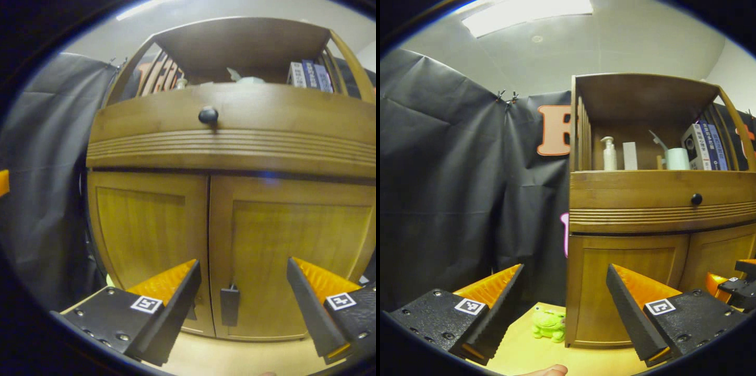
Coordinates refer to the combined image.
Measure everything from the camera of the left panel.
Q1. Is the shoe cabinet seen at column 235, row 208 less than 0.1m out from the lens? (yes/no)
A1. No

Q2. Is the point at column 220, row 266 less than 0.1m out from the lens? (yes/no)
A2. No

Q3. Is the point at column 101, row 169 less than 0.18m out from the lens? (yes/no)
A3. No

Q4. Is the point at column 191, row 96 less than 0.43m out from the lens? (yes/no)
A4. Yes

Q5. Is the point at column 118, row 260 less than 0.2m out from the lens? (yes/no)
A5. No

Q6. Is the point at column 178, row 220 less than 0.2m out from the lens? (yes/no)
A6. No

